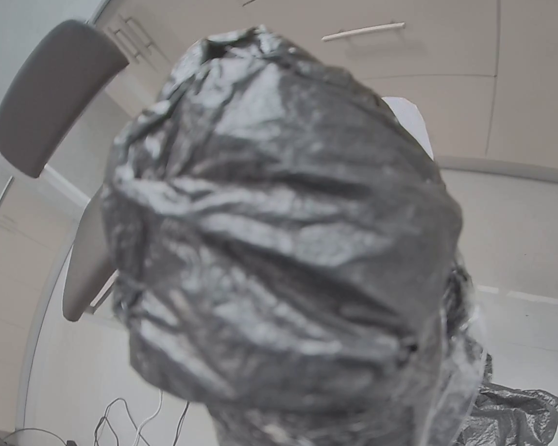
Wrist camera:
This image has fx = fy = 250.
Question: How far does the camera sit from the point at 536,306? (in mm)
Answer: 340mm

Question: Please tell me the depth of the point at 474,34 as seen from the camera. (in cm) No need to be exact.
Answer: 28cm

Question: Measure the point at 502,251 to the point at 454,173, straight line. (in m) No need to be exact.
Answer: 0.27m

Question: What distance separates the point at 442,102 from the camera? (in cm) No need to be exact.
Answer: 42cm

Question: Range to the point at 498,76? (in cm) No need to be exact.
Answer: 30cm

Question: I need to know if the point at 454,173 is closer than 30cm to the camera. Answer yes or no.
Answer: no

